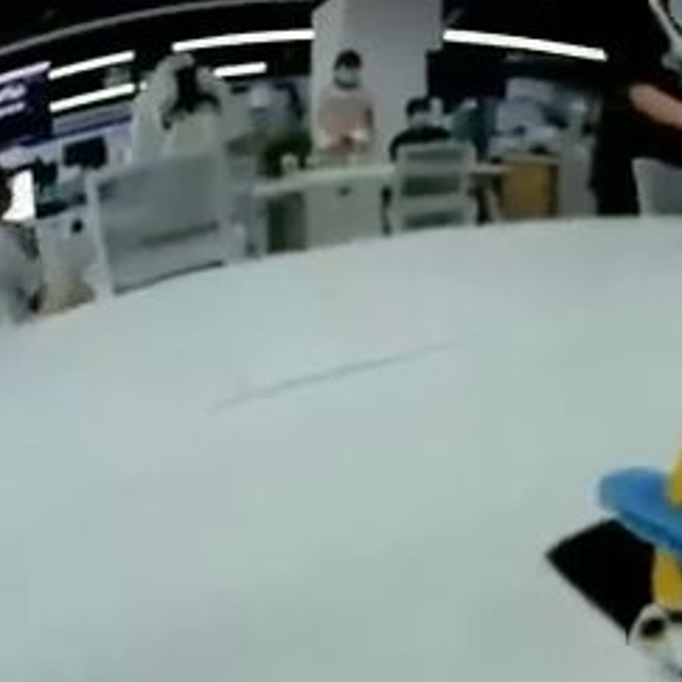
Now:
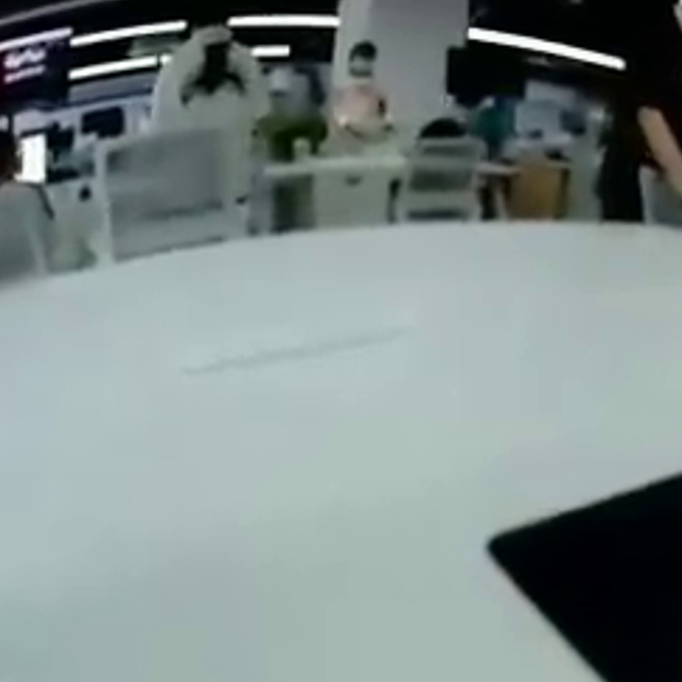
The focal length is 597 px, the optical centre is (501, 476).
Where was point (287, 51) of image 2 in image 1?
[264, 68]
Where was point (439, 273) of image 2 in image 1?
[442, 283]
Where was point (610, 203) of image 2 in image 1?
[604, 196]
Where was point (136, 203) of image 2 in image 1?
[129, 232]
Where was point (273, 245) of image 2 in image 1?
[272, 266]
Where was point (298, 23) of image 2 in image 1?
[273, 39]
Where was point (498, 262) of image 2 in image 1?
[499, 267]
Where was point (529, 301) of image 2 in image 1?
[536, 306]
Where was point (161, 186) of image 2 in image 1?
[152, 213]
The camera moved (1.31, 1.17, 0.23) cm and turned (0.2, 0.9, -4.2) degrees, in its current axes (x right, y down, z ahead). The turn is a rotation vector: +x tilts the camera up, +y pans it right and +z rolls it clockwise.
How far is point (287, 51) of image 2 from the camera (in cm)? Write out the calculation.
In image 1: (264, 68)
Lens distortion: too large to triangulate
Estimated depth ≈ 387.5 cm
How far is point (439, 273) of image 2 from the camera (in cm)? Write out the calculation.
In image 1: (442, 283)
Lens distortion: too large to triangulate
Estimated depth ≈ 83.5 cm
